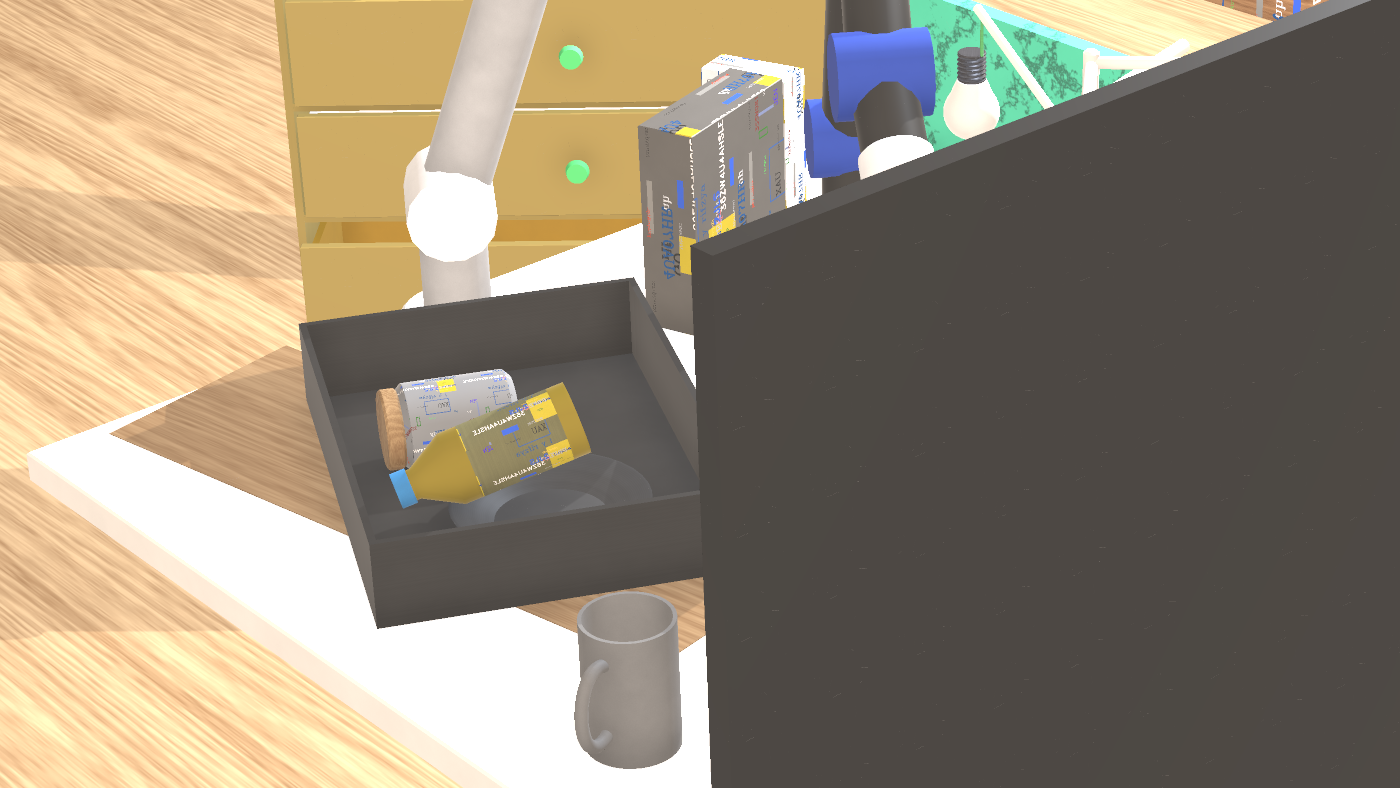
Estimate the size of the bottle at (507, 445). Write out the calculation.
Physical size ≈ 15.7 cm
Edges: (396, 491), (577, 417)
Size in pixels = sqrt((577 - 396)^2 + (491 - 417)^2) = 196 px
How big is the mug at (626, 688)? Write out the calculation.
Physical size ≈ 12.6 cm
Edges: (622, 592), (630, 768)
Size in pixels = sqrt((630 - 622)^2 + (768 - 592)^2) = 176 px
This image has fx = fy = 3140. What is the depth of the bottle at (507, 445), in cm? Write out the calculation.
Distance from the camera = focal length * physical size / size in pixels = 3140 * 15.7 / 196 = 251.5 cm
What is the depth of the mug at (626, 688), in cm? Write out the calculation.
Distance from the camera = focal length * physical size / size in pixels = 3140 * 12.6 / 176 = 224.8 cm
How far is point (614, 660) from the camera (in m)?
2.20
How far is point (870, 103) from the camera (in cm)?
241.1
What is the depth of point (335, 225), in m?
3.79
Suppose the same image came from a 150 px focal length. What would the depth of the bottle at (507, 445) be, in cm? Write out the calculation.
Distance from the camera = focal length * physical size / size in pixels = 150 * 15.7 / 196 = 12.0 cm
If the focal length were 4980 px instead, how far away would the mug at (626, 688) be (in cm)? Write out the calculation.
Distance from the camera = focal length * physical size / size in pixels = 4980 * 12.6 / 176 = 356.5 cm
